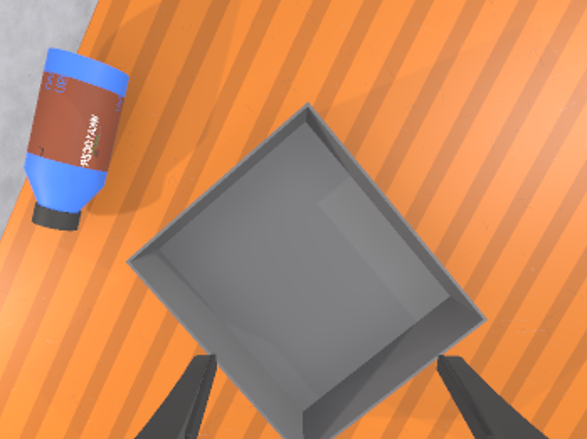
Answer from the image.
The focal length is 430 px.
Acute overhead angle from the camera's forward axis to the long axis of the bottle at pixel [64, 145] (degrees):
12
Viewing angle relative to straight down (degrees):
4
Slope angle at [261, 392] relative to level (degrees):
90
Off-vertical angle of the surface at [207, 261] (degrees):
90
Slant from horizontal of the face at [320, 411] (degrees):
89
